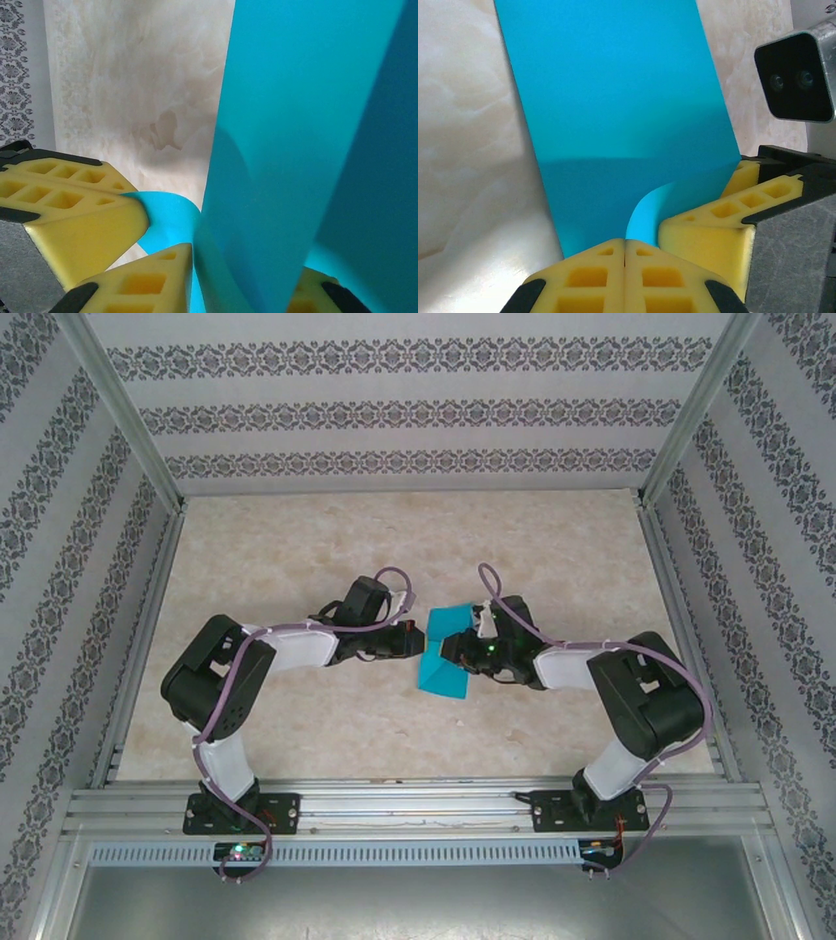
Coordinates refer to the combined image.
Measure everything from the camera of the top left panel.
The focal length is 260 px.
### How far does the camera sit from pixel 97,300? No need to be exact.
6 cm

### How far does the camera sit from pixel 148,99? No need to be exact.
20 cm

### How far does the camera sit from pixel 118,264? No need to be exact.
28 cm

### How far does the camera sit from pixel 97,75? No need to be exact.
29 cm

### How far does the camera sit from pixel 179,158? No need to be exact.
17 cm

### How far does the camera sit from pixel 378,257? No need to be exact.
8 cm

